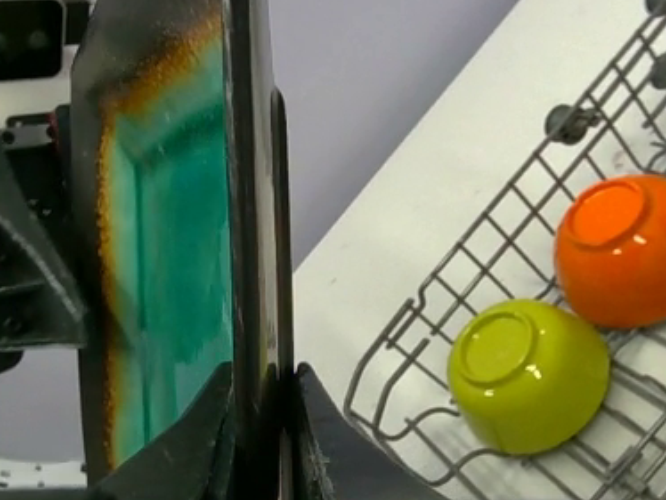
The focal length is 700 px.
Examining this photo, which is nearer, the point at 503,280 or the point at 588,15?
the point at 503,280

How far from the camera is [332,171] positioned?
898mm

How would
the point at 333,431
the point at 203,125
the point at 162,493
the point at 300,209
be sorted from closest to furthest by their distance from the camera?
the point at 162,493, the point at 333,431, the point at 203,125, the point at 300,209

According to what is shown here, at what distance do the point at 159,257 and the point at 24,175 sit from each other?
14.8 cm

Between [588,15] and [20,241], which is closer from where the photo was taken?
[20,241]

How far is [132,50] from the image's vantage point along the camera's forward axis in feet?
0.602

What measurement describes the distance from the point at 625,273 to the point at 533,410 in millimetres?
106

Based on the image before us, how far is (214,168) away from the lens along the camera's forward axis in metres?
0.146

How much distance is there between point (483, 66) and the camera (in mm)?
828

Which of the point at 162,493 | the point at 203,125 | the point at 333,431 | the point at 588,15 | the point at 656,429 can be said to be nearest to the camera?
the point at 162,493

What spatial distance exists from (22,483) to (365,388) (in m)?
0.303

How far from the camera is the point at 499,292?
598 millimetres

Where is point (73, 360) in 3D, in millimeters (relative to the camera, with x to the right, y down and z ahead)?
(-324, 138, 849)

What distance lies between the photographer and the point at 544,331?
0.471 meters

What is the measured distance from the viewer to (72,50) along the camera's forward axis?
0.318 m

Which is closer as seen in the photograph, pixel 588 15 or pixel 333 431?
pixel 333 431

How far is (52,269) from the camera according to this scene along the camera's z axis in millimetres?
246

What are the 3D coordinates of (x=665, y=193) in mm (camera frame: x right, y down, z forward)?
(214, -37, 472)

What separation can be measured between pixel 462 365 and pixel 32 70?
0.333 metres

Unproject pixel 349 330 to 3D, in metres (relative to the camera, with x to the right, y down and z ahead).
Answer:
(0.016, 0.081, 0.711)

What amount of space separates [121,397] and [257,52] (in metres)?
0.160

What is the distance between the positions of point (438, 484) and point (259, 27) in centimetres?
46.6

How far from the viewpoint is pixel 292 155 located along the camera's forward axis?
0.867 meters
